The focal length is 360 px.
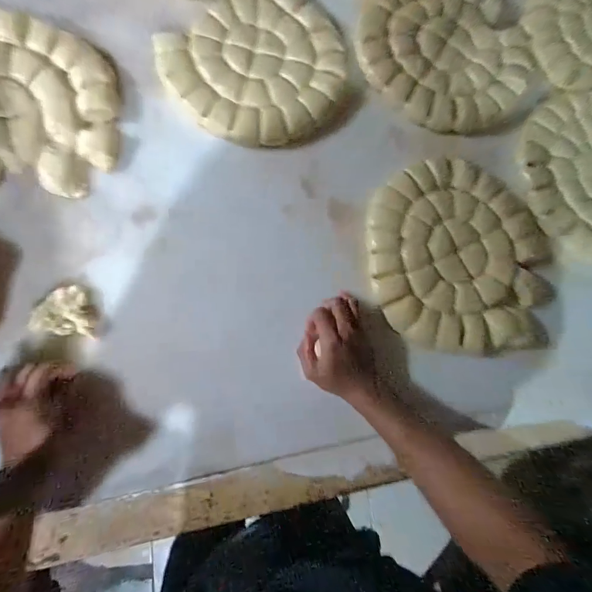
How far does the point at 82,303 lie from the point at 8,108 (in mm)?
289

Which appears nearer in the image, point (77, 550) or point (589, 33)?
point (77, 550)

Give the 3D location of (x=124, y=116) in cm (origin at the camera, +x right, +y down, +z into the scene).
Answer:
(-24.5, -25.7, 51.1)

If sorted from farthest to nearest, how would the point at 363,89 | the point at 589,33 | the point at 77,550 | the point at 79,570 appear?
the point at 79,570 > the point at 589,33 > the point at 363,89 > the point at 77,550

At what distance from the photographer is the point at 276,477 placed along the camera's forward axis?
49.2 cm

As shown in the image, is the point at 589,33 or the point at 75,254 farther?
the point at 589,33

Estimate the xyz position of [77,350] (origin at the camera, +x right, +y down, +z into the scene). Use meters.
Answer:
(-0.285, 0.072, 0.467)

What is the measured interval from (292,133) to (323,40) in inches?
6.56

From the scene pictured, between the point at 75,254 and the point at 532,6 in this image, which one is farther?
the point at 532,6

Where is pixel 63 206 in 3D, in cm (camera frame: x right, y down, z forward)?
(-32.0, -12.4, 49.0)

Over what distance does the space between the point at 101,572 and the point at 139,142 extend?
1488 millimetres

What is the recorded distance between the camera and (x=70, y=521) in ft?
1.494

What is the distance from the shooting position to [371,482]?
503 millimetres

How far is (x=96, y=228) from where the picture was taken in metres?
0.497

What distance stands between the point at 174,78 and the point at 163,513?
1.967 ft

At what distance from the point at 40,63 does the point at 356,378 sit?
2.027ft

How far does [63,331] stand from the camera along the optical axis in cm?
46.0

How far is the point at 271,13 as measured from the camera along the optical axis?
1.825ft

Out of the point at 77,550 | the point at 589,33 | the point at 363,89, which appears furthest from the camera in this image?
the point at 589,33

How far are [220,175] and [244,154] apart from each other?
4.7 centimetres

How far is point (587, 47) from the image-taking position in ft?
1.982

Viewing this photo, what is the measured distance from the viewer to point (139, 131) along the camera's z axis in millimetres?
511

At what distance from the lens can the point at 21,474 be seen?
0.395m
